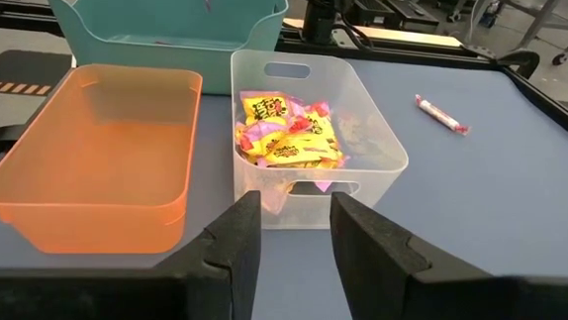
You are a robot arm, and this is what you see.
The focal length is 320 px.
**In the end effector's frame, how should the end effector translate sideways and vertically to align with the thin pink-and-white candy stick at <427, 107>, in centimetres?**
right by 22.4 and down by 5.5

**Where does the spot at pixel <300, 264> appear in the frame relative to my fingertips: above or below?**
below

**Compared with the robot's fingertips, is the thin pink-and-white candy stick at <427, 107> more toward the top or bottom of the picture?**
top

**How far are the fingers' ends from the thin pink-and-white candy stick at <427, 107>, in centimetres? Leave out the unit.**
43.2

